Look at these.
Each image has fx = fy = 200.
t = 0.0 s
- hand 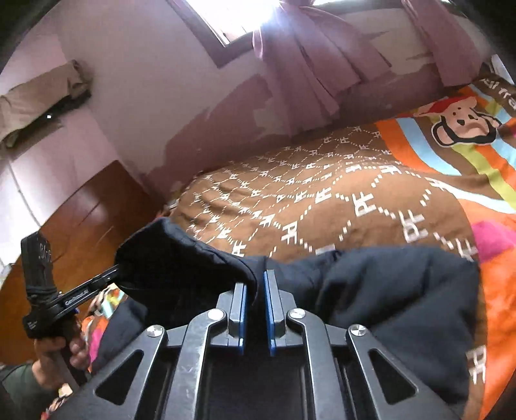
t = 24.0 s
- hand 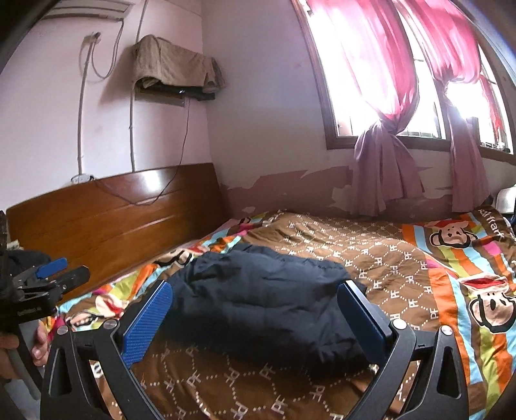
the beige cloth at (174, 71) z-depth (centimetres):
90.2
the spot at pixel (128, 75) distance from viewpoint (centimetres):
76.1
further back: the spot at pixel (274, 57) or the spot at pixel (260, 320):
spot at pixel (274, 57)
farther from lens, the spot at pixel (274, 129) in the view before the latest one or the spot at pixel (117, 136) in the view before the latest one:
spot at pixel (117, 136) in the view before the latest one
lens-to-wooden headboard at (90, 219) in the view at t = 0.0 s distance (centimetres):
77.6
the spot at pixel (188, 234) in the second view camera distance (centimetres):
120.1
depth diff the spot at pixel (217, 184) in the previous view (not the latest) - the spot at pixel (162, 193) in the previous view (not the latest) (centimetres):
-54.8
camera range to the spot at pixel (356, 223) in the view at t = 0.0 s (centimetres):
19.7
